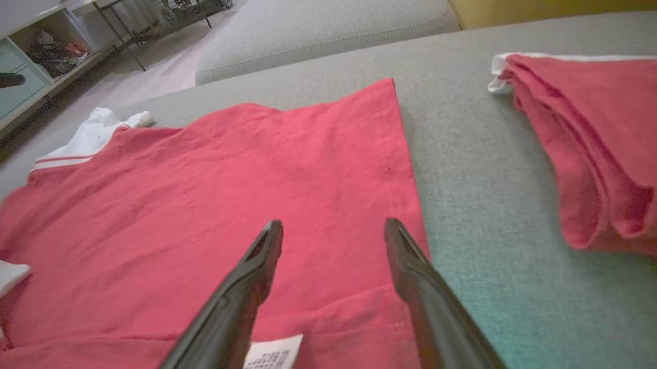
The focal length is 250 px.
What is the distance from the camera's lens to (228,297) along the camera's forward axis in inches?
2.68

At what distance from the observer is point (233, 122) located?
0.696ft

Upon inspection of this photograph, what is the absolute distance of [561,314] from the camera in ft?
0.335

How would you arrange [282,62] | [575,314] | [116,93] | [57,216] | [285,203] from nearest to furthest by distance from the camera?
[575,314], [285,203], [57,216], [282,62], [116,93]

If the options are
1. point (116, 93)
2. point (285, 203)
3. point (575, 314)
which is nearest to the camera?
point (575, 314)

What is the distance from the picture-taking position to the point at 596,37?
0.226m

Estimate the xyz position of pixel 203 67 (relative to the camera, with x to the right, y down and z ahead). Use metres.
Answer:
(-0.263, -0.288, 0.522)

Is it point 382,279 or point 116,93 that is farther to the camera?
point 116,93

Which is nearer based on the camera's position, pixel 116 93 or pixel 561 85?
pixel 561 85

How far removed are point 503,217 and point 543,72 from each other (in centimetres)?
8.0

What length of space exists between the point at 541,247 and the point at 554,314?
0.100 ft

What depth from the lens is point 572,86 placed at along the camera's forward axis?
0.111m

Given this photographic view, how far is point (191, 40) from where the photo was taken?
1991mm

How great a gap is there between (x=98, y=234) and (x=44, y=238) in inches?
2.72

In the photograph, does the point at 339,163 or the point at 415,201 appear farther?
the point at 339,163

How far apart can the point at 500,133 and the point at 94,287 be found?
277 mm

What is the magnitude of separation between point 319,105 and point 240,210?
103 mm

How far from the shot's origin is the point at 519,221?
127 millimetres

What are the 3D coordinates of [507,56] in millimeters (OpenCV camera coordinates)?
(112, -94, 154)

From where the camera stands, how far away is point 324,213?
0.152 metres

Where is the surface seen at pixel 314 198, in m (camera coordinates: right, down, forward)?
(-0.009, -0.004, 0.160)

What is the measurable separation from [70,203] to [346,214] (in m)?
0.245

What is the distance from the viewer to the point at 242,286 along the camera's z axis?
0.234 feet
